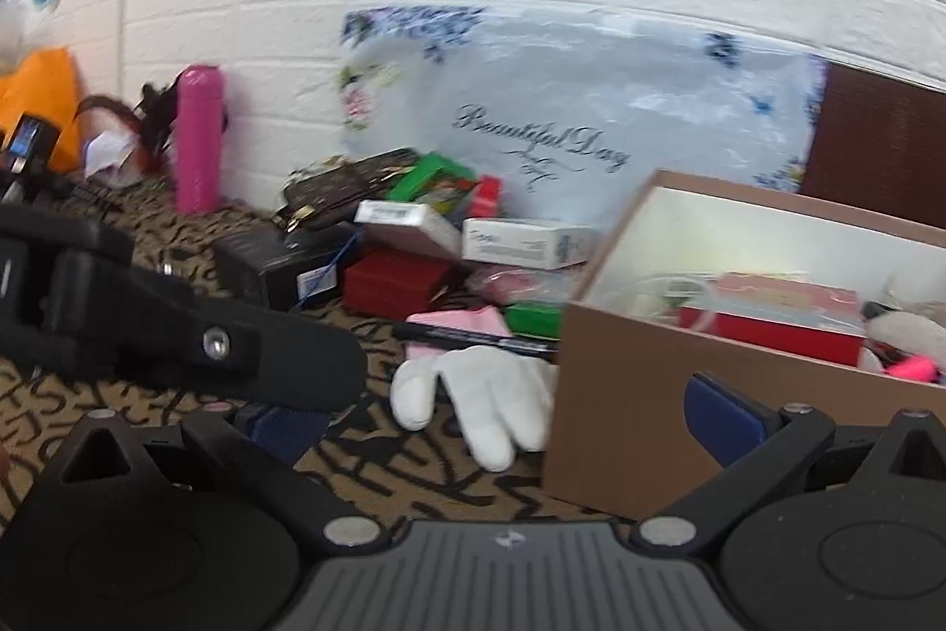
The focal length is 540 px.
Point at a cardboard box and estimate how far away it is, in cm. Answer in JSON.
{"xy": [528, 243], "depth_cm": 40.1}
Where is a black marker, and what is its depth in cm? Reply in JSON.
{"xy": [408, 331], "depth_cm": 36.6}
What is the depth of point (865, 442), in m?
0.077
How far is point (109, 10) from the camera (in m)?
0.701
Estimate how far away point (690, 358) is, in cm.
19.9
